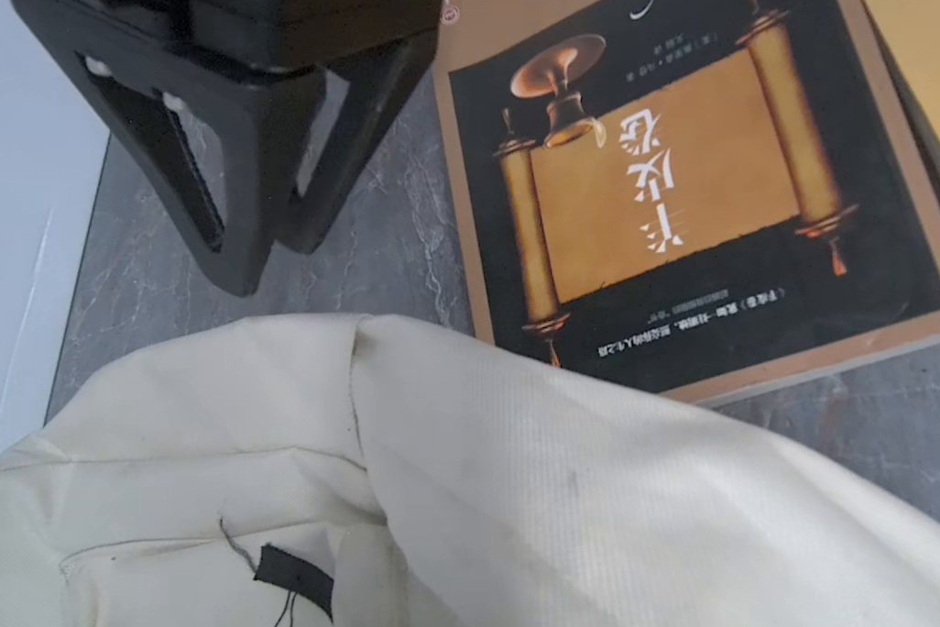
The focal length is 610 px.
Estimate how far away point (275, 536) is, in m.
0.227
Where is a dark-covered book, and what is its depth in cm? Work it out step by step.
Position in the image: (705, 237)
Edge pixels: (455, 203), (875, 45)
Apparent size = √((875 − 455)² + (203 − 45)²) = 449 px
Actual size ≈ 14.8 cm
Distance = focal length × actual size / apparent size = 610 × 14.8 / 449 = 20.1 cm
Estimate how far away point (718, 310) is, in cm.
19.1
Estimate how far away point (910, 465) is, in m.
0.173
